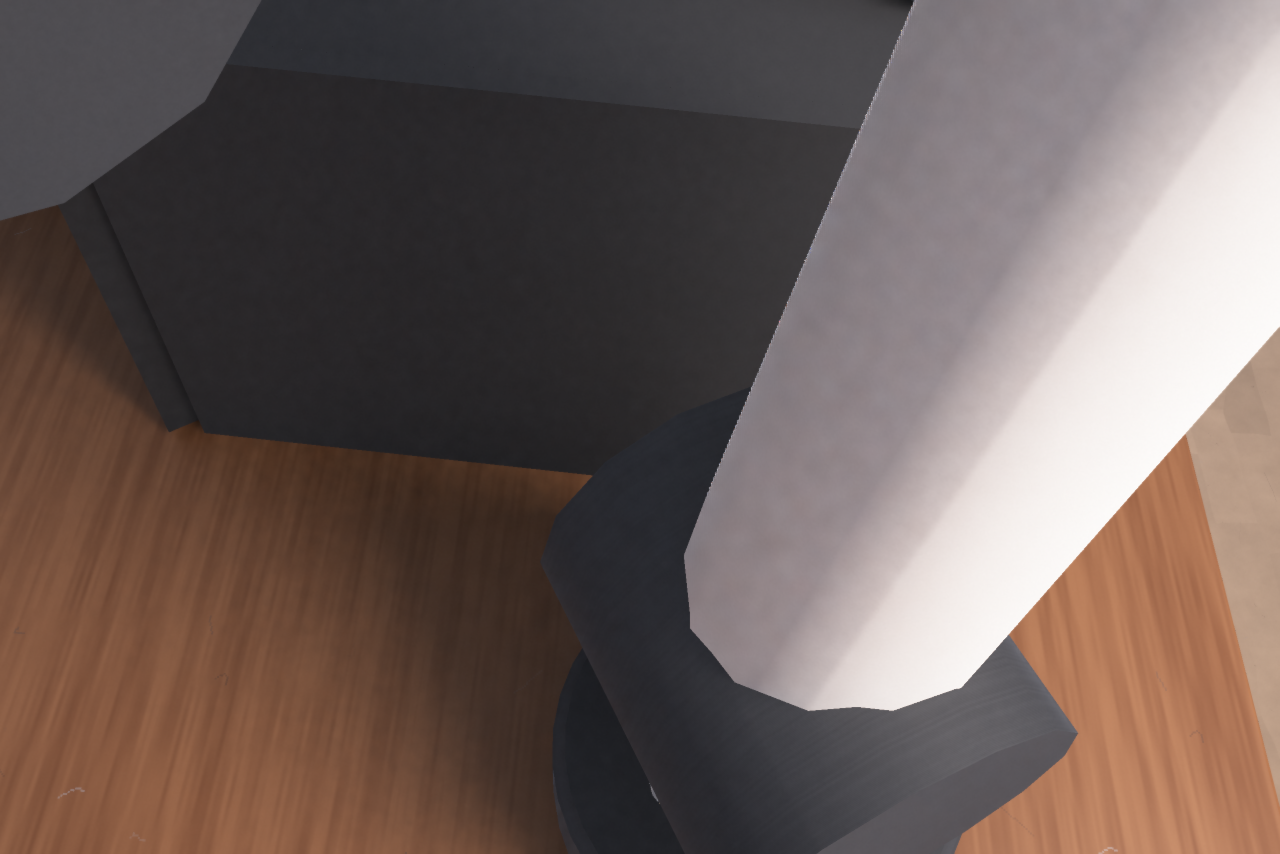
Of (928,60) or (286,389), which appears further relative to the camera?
(286,389)

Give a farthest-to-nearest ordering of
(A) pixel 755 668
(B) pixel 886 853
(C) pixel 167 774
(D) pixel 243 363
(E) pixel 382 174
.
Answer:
1. (D) pixel 243 363
2. (C) pixel 167 774
3. (E) pixel 382 174
4. (B) pixel 886 853
5. (A) pixel 755 668

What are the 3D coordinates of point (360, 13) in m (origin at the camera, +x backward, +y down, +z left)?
(-0.340, -0.115, 0.078)

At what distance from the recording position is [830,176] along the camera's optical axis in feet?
1.103

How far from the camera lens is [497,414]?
0.448m

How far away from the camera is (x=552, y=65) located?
33.1 centimetres

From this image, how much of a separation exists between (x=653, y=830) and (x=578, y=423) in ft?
0.490

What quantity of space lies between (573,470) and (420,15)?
0.190 metres

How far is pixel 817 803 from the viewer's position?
0.866 feet

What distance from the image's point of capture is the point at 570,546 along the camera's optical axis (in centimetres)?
32.0

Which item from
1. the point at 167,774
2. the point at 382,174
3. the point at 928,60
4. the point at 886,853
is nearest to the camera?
the point at 928,60

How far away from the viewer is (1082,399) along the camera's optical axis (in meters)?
0.188

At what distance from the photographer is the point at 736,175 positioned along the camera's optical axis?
0.339 metres

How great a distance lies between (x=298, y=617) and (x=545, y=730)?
9.8cm

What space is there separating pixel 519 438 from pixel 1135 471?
28.2 cm

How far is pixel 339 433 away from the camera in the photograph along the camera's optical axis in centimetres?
46.9

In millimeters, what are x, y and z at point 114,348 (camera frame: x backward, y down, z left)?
(-500, -32, 215)

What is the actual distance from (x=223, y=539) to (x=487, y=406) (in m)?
0.111

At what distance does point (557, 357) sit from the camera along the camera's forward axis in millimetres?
416

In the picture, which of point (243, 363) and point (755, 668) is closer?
point (755, 668)

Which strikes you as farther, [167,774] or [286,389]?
[286,389]

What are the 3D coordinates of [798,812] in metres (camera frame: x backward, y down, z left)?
(-0.265, 0.084, -0.034)

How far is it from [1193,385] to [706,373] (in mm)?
235
